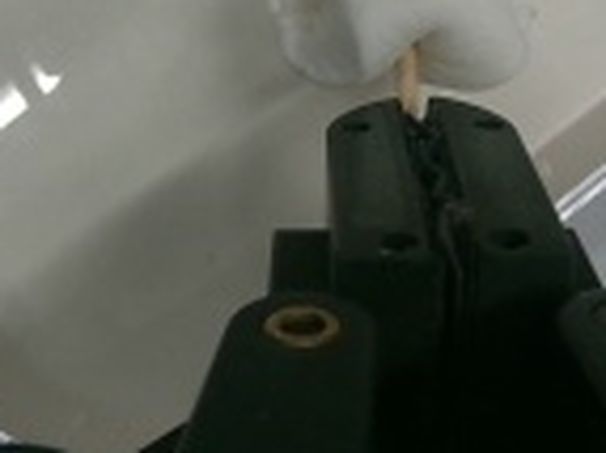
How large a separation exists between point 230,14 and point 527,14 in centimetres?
4.6

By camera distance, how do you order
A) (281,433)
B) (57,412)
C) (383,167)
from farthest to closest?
(57,412)
(383,167)
(281,433)

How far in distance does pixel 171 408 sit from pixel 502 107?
0.06 m

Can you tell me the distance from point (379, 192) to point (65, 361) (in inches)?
2.17

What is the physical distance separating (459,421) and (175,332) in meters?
0.05

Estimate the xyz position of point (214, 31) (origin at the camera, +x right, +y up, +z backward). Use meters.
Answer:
(-0.013, 0.029, -0.134)

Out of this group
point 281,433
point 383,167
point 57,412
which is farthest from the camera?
point 57,412

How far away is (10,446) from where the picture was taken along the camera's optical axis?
0.06 meters

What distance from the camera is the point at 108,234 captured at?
0.418 ft

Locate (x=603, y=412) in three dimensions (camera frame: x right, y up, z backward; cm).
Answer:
(2.1, -1.3, -6.5)

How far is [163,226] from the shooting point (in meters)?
0.13

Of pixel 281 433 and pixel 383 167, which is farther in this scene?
pixel 383 167

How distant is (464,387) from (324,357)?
0.055ft

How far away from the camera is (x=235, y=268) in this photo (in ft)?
0.42

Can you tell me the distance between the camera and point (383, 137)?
0.10 m

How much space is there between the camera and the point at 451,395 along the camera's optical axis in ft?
0.27

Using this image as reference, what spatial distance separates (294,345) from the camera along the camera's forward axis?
0.237ft

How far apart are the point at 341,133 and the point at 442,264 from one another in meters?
0.02

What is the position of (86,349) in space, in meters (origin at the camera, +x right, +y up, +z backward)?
(-0.028, -0.016, -0.124)

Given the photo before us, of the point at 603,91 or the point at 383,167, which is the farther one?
the point at 603,91

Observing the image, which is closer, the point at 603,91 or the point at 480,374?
the point at 480,374

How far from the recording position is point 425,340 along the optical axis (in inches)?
3.16

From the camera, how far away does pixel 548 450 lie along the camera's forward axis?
78 mm
